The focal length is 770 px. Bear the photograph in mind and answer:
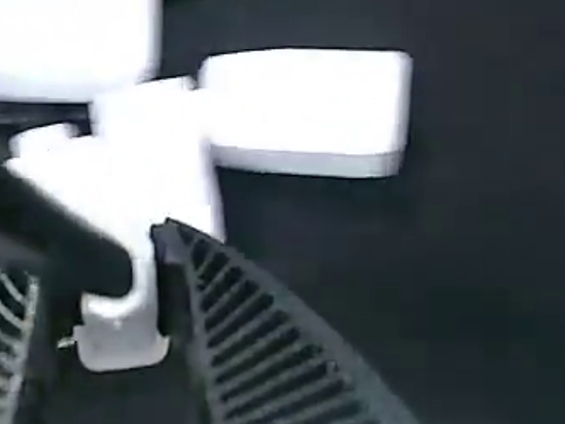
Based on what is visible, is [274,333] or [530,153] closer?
[274,333]

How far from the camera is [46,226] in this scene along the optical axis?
3.84 inches

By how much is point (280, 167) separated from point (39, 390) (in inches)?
4.53

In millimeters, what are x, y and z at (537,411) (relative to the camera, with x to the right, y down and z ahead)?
(59, 47, 200)

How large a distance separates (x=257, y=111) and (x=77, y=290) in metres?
0.096

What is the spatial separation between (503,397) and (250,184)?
0.265ft

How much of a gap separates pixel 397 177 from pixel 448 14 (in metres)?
0.055

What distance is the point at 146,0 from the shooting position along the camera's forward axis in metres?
0.201

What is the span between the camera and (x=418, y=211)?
214 mm

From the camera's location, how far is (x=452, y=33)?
0.232 metres

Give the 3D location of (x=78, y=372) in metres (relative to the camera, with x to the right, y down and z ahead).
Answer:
(-0.052, 0.041, 0.195)

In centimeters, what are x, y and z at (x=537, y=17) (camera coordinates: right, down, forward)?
(7.4, -5.7, 23.5)

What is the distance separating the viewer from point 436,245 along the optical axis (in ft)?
0.693

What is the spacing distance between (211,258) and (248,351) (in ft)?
0.081

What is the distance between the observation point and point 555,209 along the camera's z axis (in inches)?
8.51

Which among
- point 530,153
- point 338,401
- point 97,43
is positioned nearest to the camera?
point 338,401

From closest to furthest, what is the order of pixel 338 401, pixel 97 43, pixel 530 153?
pixel 338 401 < pixel 97 43 < pixel 530 153

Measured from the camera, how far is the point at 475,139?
221 millimetres

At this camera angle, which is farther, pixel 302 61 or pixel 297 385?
pixel 302 61

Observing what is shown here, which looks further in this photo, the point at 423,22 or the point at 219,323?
the point at 423,22

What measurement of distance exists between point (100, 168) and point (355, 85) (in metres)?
0.068

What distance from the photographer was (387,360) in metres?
0.201

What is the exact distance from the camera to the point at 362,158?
0.654ft
